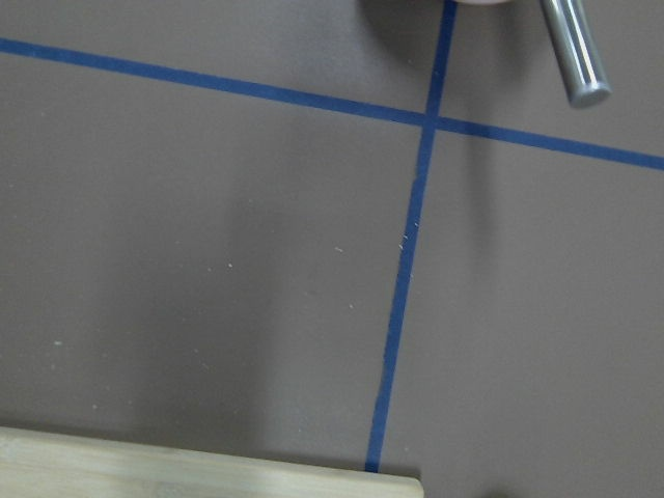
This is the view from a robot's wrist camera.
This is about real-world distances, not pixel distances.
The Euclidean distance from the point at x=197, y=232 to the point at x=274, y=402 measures 13.2 cm.
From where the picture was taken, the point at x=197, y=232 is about 34.2 cm away.
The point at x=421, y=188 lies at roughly 35.0 cm from the camera.
